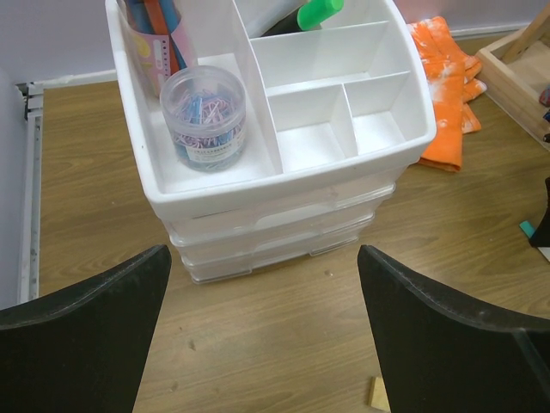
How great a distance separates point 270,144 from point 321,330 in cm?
26.2

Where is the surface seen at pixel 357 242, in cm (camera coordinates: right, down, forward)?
(11.4, 4.5, 47.7)

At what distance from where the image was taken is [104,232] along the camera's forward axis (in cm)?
45.1

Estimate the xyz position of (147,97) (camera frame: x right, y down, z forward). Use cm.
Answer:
(-10.8, -9.4, 27.9)

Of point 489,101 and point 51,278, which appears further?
point 489,101

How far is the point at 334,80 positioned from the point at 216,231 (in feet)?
0.592

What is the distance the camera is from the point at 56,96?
0.541 m

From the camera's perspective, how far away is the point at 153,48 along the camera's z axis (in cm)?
24.5

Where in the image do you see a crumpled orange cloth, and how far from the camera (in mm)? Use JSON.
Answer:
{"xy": [442, 86], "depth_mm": 565}

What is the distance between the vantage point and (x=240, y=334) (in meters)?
0.411

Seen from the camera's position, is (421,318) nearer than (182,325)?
Yes

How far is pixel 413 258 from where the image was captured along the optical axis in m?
0.472

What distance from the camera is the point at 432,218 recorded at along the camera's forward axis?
50.3 centimetres

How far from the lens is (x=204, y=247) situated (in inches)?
12.84

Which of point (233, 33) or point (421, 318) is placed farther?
point (233, 33)

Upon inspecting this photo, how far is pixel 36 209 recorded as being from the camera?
0.468m

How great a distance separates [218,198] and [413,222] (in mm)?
352

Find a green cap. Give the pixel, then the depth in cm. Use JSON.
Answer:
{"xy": [317, 13], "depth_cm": 25.7}

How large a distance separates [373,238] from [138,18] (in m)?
0.384
